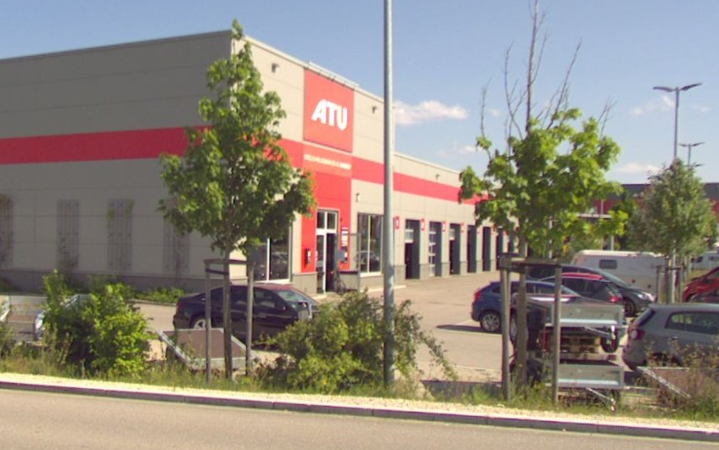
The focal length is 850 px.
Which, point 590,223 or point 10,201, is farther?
point 10,201

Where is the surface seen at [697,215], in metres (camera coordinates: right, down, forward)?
(10.22, -0.25, 28.94)

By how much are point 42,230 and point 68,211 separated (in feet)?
4.71

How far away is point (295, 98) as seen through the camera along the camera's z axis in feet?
109

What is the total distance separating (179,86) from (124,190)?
4159 mm

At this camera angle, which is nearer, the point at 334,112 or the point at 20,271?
the point at 20,271

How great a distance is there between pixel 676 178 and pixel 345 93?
14163 mm

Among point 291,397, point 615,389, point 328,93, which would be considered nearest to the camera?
point 291,397

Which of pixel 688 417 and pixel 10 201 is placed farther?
pixel 10 201

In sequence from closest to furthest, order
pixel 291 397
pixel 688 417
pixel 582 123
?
pixel 688 417 → pixel 291 397 → pixel 582 123

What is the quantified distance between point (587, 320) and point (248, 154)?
6187 millimetres

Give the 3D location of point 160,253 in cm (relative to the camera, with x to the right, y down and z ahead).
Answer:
(-692, 96, 2888)

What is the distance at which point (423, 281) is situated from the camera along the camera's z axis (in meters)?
53.4

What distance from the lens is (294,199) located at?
490 inches

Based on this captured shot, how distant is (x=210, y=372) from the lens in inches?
504

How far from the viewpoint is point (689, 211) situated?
2861cm

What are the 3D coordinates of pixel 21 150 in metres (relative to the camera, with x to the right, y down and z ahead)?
(-12.99, -2.84, 31.14)

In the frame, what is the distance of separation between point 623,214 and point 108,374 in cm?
723

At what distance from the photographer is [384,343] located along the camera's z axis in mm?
12383

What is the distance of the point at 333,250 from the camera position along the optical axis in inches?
1783

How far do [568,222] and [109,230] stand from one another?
21242 mm

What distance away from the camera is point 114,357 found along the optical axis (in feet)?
40.3

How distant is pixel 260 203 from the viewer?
12.6m
